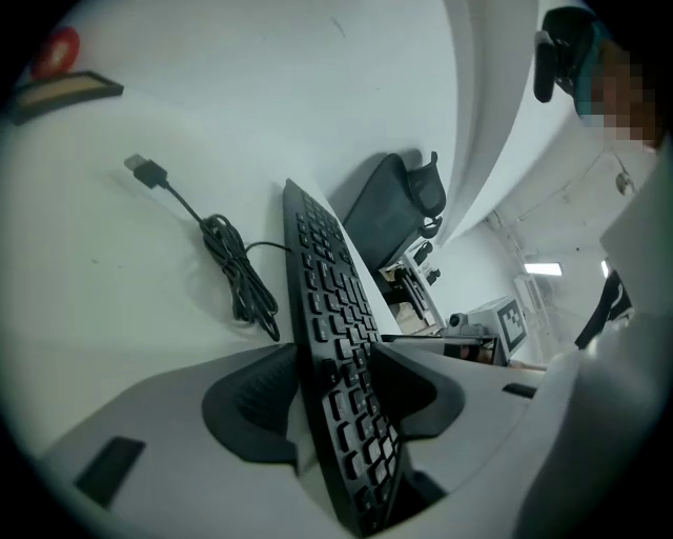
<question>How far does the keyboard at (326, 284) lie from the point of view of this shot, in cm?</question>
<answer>Approx. 14.4 centimeters.</answer>
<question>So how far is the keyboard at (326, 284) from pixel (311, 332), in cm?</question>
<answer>Approx. 4.9 centimeters.</answer>
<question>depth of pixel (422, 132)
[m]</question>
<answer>Approx. 0.438 meters.</answer>
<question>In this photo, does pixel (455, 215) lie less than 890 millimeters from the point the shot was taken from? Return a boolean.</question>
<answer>False</answer>
